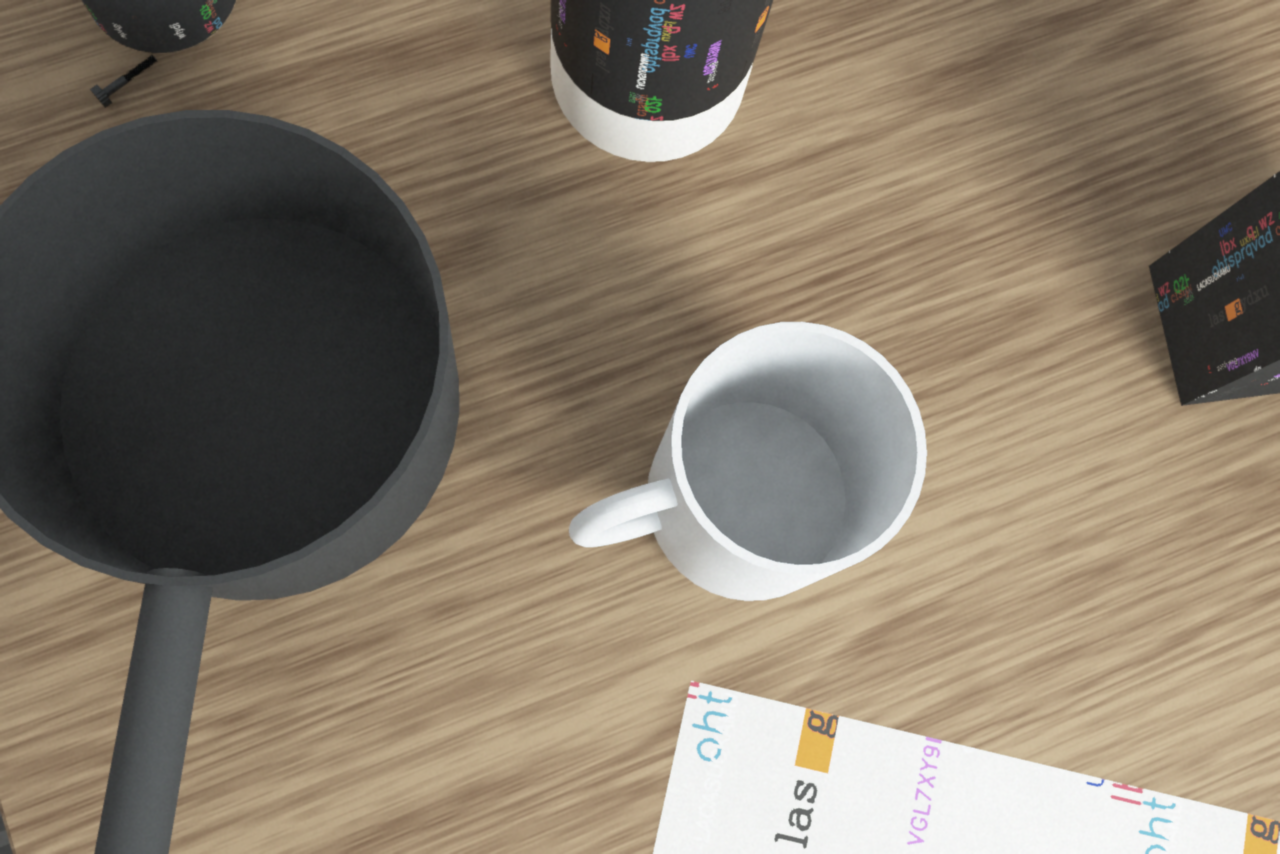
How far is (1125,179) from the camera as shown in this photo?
0.578m

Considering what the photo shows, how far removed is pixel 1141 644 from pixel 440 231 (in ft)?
1.135

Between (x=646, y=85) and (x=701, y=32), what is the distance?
43mm

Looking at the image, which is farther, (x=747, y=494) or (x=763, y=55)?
(x=763, y=55)

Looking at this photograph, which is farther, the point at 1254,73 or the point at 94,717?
the point at 1254,73

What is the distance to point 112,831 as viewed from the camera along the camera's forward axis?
388 millimetres

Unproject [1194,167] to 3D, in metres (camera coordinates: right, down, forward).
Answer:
(0.254, -0.119, 0.582)

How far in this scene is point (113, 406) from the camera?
1.704ft

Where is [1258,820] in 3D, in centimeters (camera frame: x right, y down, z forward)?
(25.4, 16.2, 52.1)

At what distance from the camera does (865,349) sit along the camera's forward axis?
435 mm

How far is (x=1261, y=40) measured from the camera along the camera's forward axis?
0.598 meters

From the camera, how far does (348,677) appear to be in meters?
0.507

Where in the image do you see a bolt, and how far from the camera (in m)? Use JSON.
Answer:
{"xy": [121, 82], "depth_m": 0.547}

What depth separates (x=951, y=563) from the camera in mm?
534

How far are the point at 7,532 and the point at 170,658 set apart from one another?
14.7cm

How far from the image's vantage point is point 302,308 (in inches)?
21.01

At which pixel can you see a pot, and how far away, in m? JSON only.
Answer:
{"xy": [213, 391], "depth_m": 0.524}

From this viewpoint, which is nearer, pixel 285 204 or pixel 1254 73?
pixel 285 204

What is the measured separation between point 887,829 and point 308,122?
1.267ft
